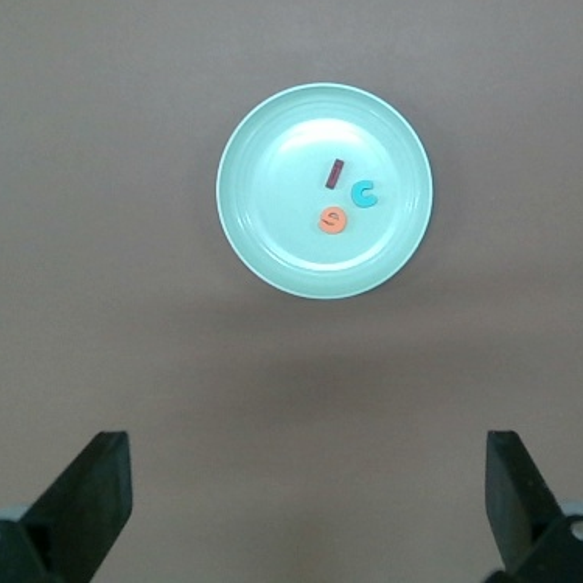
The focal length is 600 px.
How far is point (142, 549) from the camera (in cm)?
61.3
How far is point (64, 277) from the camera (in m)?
0.584
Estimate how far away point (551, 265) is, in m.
0.584
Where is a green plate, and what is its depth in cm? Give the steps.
Position in the image: (283, 227)
Opposite edges: (216, 191), (432, 191)
Span in the image = 432 − 216 = 216 px
Real span ≈ 19.7 cm
Distance = focal length × real span / span in the image = 600 × 19.7 / 216 = 54.7 cm
